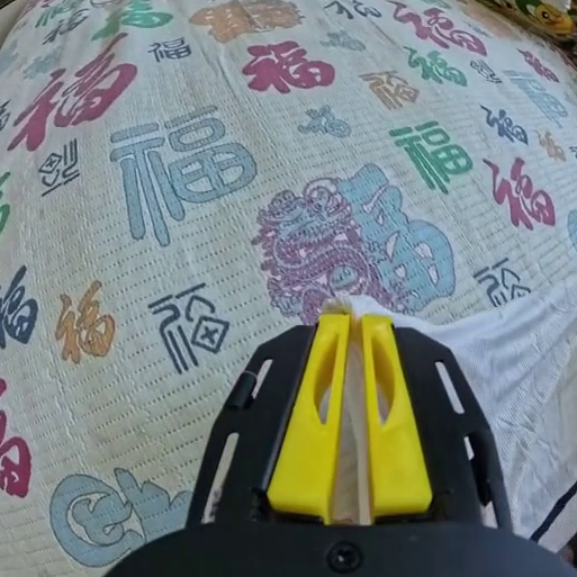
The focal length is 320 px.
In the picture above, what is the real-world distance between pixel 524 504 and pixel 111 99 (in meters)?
0.611

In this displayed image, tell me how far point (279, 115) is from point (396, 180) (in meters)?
0.141

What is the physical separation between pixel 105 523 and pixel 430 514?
255mm

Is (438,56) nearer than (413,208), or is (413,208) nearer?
(413,208)

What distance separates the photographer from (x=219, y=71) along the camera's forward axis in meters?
0.334

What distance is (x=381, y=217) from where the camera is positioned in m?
0.273

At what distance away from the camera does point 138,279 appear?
24.1 cm

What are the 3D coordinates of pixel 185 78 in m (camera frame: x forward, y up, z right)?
(0.330, 0.251, -0.135)

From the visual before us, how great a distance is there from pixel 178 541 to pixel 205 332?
0.188 meters

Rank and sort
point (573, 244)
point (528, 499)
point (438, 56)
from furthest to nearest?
point (438, 56), point (573, 244), point (528, 499)

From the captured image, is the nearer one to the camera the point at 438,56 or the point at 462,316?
the point at 462,316

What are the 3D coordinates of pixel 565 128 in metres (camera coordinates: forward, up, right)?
(0.371, 0.299, 0.466)

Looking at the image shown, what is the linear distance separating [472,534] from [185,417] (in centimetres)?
20.9

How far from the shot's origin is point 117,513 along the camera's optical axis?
0.611 feet

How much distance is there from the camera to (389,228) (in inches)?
10.59

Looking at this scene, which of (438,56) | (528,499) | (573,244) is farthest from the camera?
(438,56)

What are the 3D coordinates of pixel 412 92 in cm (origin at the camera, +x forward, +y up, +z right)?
(34.0, 25.5, 14.6)

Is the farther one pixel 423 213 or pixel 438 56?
pixel 438 56

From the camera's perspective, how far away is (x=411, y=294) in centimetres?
25.0

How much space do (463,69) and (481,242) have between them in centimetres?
33.3

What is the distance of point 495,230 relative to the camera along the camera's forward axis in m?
0.277

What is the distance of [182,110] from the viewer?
311 millimetres

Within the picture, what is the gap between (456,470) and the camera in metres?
0.056
